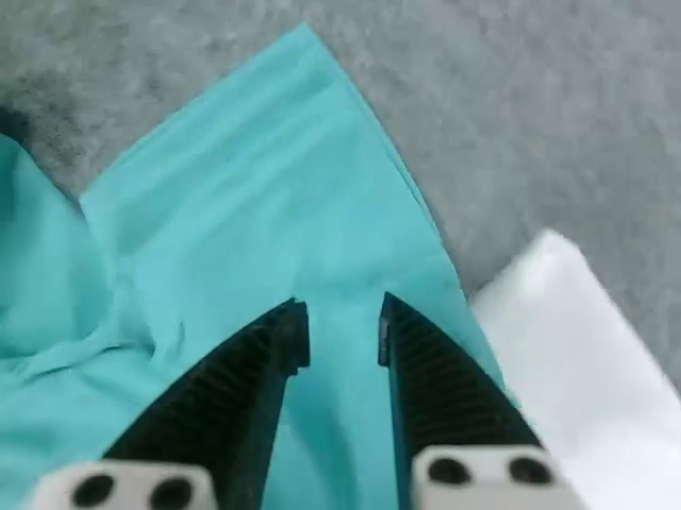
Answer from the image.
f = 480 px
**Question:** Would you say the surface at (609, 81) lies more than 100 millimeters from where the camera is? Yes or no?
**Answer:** Yes.

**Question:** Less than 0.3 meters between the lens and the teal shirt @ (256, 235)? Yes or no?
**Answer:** Yes.

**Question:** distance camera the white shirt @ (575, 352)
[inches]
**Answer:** About 8.9 inches.

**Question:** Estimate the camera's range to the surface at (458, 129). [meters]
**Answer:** Depth: 0.205 meters.

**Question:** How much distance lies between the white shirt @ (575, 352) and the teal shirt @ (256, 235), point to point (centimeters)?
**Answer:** I'd say 15.7 centimeters.

